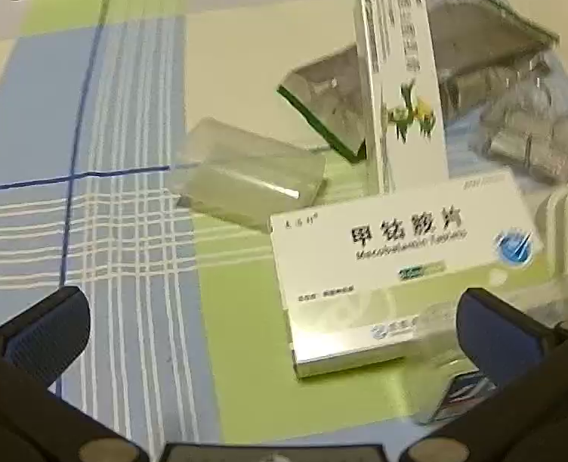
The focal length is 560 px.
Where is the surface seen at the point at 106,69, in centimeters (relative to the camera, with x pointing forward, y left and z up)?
(38.8, 13.0, 11.5)

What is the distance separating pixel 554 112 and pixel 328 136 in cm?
14.8

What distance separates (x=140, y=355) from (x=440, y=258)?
0.142 meters

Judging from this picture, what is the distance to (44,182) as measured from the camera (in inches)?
12.60

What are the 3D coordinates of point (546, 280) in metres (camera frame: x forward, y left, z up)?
(0.229, -0.114, -0.024)

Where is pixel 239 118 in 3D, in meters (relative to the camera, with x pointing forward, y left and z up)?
(0.358, 0.029, 0.072)

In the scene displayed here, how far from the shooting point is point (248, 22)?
0.424 meters

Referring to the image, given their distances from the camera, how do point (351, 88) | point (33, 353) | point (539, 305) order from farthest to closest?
point (351, 88) > point (539, 305) > point (33, 353)

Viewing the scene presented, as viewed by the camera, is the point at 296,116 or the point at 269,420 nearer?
the point at 269,420

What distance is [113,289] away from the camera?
27.6 centimetres

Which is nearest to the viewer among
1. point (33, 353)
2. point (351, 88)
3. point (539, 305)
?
point (33, 353)

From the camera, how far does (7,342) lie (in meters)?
0.093

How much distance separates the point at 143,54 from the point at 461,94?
231 mm

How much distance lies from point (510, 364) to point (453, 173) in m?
0.240

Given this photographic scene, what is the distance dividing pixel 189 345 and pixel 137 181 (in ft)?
0.371

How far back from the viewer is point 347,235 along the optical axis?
0.818 ft

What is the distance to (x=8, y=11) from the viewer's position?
1.448 ft

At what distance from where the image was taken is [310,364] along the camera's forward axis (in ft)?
0.748

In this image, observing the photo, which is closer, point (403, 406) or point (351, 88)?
point (403, 406)

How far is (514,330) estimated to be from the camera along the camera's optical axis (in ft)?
0.341

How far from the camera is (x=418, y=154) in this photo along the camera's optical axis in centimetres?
28.8

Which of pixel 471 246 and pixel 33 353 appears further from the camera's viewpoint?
pixel 471 246

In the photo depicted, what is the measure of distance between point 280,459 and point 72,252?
0.251 metres
